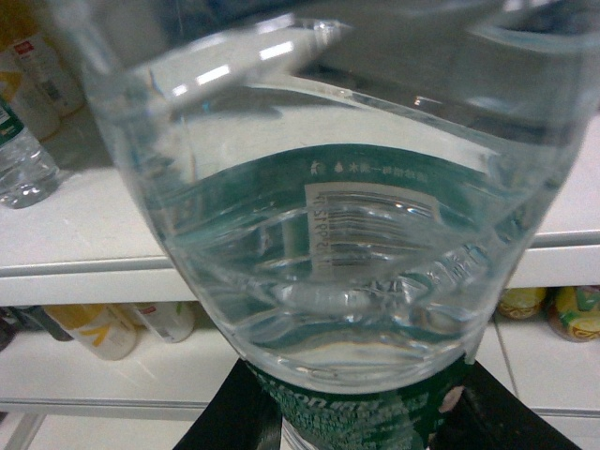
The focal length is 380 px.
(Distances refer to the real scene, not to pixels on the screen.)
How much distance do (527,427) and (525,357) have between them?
48.5cm

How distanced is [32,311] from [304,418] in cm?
66.5

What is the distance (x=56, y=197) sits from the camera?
1.238ft

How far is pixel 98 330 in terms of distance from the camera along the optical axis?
52.3 cm

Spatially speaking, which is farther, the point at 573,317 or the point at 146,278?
the point at 573,317

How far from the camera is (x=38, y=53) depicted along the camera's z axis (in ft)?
1.51

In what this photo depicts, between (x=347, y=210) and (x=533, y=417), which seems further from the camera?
(x=347, y=210)

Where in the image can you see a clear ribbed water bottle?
[328, 235]

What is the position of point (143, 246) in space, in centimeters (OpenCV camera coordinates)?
(-12.9, 1.0, 29.1)

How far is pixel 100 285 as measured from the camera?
0.29m

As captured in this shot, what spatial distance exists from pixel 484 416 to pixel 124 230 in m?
0.31

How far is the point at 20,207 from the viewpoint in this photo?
37.5 centimetres

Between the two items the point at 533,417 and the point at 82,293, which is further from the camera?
the point at 82,293

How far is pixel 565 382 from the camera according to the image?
0.44 m

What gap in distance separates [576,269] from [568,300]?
251mm

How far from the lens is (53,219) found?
0.35 metres

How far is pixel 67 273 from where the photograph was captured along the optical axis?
300 millimetres

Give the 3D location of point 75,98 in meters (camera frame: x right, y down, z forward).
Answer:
(-0.327, -0.190, 0.518)
